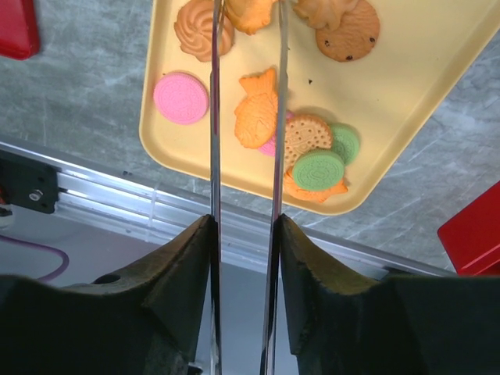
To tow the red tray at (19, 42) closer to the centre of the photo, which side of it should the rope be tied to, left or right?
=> right
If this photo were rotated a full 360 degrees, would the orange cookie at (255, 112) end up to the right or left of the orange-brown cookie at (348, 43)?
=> left
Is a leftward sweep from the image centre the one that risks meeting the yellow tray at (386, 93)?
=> no
